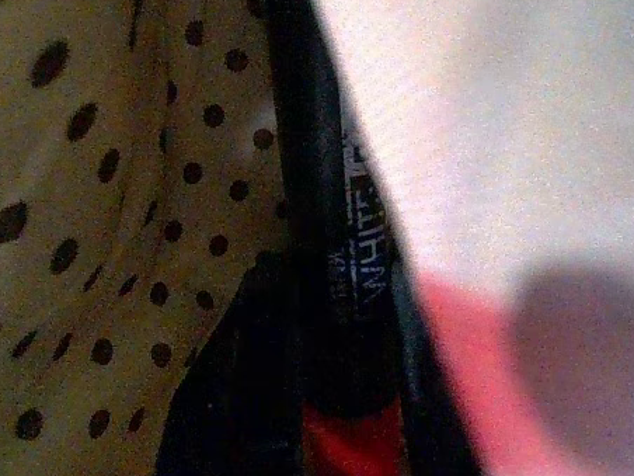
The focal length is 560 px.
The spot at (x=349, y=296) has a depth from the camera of 9.0 centimetres.
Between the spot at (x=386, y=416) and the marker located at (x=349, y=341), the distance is 1.7 centimetres.
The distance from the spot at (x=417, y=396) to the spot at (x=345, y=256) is 2.6 centimetres.
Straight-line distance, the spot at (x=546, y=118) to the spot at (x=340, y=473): 8.0 centimetres.
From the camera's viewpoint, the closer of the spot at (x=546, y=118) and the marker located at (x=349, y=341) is the spot at (x=546, y=118).
